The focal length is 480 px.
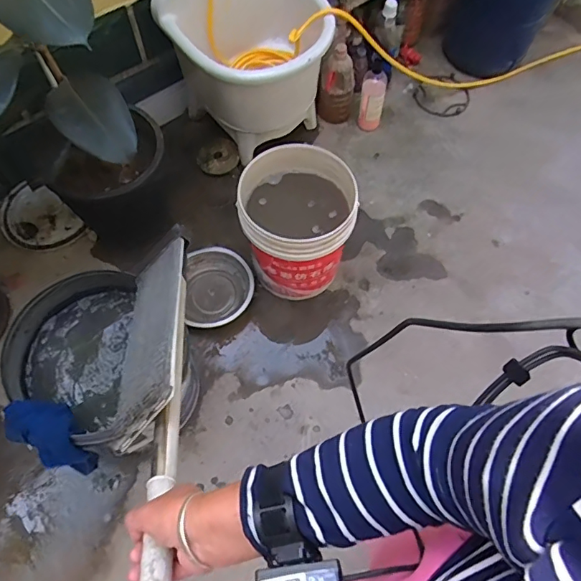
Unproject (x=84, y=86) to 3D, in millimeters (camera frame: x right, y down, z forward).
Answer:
(-433, -430, 1020)

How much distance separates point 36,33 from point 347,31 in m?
1.271

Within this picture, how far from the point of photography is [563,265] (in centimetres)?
162.3

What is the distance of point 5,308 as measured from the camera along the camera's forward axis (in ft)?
4.742

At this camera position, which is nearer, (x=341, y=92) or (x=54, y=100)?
(x=54, y=100)

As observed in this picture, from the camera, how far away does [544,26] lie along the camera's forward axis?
2178 mm

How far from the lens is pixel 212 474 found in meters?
1.308

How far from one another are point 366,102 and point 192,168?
2.207 ft

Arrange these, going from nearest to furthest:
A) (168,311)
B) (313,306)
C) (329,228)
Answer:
(168,311), (329,228), (313,306)

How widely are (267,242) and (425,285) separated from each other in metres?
0.593

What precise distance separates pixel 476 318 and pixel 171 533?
1.285 metres

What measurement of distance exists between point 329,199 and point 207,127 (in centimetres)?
75.6

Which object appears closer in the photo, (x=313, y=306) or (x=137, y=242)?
(x=313, y=306)

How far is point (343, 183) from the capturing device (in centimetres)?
130.8

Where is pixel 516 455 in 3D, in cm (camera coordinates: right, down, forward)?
(11.2, 8.2, 24.1)

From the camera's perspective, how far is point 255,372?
4.683 ft

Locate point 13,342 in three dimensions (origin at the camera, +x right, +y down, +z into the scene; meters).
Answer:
(-0.595, 0.112, 1.039)

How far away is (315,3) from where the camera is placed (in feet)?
5.093

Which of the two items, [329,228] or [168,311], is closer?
[168,311]

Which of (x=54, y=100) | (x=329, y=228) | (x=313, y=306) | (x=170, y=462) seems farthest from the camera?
(x=313, y=306)

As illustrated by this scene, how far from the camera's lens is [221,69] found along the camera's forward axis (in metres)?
1.412

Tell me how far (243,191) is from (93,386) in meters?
0.588

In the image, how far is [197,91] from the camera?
1.576 m
